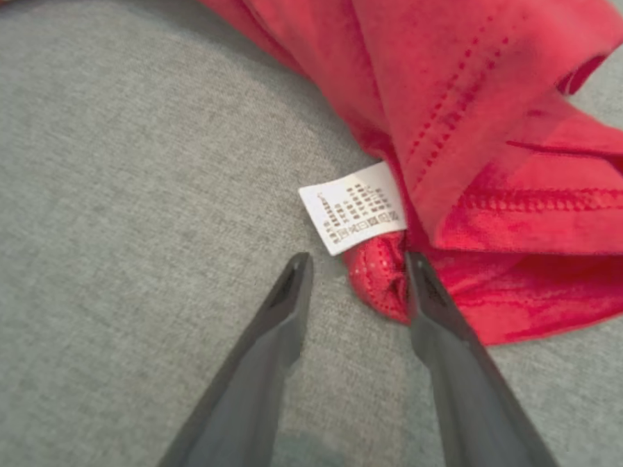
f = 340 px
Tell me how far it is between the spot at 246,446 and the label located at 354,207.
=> 6.5 cm
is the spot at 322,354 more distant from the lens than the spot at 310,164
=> No
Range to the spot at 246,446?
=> 6.6 cm
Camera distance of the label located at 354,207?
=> 10.0 cm
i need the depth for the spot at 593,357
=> 9.2 cm
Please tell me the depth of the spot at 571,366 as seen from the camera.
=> 9.1 cm
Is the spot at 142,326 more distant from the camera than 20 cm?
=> No
